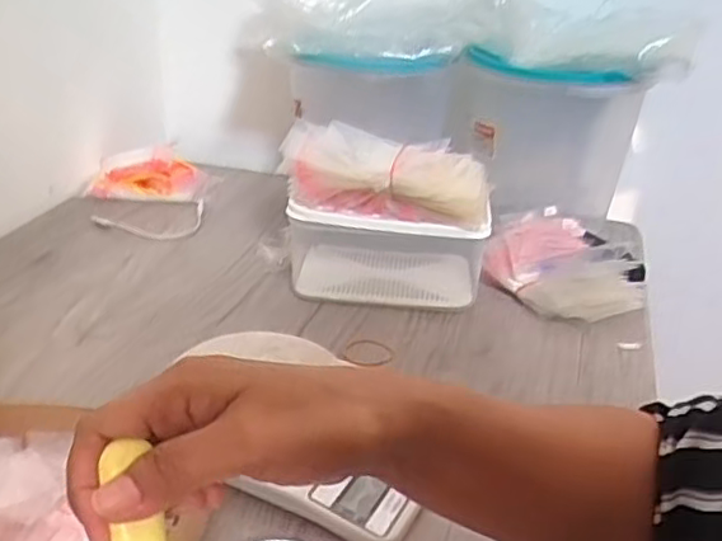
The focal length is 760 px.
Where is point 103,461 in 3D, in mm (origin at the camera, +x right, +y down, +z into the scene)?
(-95, 71, 278)

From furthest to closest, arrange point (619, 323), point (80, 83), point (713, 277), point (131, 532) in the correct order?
point (80, 83) → point (713, 277) → point (619, 323) → point (131, 532)

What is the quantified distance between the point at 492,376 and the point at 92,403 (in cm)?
33.2

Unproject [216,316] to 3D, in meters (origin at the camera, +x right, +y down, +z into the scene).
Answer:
(-0.138, 0.044, 0.722)

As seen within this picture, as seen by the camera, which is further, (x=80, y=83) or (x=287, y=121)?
(x=80, y=83)

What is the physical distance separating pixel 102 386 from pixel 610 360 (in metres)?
0.439

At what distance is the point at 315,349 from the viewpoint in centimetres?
61.2

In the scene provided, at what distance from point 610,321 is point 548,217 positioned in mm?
133

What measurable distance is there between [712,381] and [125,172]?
86.6cm

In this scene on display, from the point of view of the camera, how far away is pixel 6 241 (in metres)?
0.780

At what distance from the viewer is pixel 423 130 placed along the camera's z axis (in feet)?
2.980

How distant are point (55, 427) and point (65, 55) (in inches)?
32.81

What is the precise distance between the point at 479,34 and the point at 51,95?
685 millimetres

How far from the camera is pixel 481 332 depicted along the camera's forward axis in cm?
71.0

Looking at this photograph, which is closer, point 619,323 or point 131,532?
point 131,532

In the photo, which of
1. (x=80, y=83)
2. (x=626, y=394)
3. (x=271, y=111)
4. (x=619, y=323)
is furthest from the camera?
(x=80, y=83)

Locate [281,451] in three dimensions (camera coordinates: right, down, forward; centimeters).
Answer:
(-2.9, 6.6, 27.4)

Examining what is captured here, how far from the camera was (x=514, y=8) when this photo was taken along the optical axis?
0.865 meters

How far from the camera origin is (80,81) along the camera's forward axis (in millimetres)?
1160

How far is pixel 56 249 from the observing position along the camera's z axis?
2.604 ft

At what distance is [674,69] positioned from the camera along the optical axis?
2.651 ft

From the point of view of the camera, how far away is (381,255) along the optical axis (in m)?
0.814

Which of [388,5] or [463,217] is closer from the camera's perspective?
[463,217]
